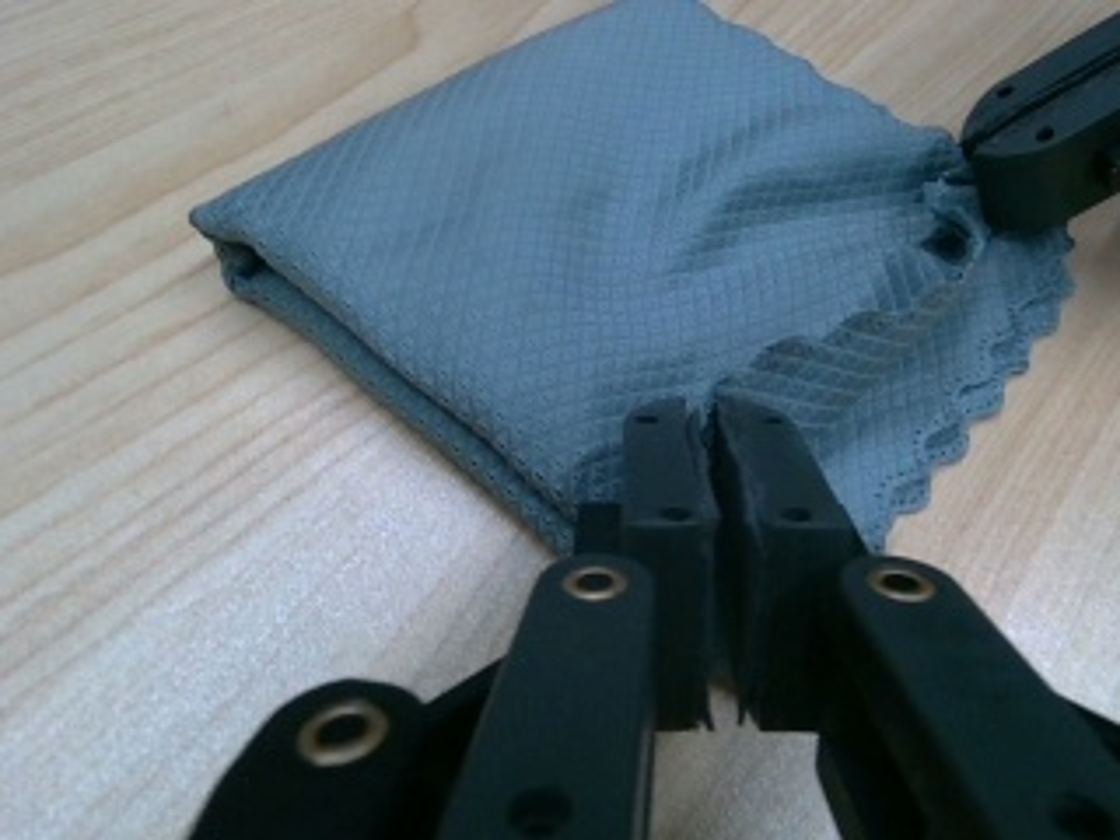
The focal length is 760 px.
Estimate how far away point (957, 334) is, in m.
0.133
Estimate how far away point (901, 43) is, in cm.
19.7
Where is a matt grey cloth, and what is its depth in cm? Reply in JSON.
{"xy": [638, 222], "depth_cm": 13.2}
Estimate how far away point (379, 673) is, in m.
0.100
